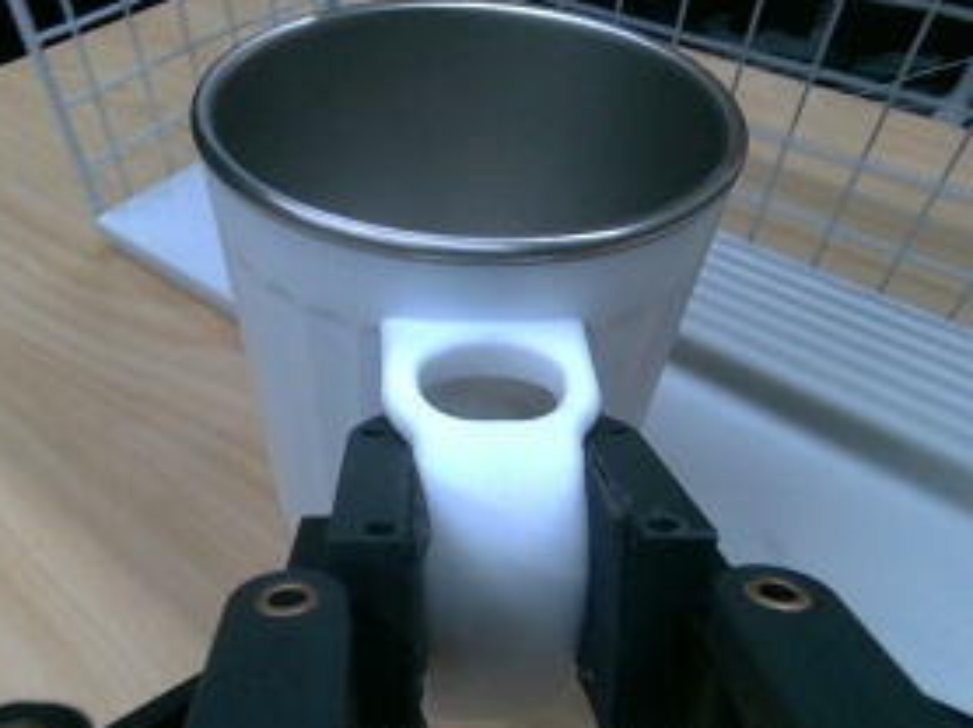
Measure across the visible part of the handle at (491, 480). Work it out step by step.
Real size ≈ 4.9 cm
Edges: (491, 323), (491, 715)
Size in the image = 715 - 323 = 392 px
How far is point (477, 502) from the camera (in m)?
0.08
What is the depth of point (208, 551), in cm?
23.6
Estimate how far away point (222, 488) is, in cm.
25.1
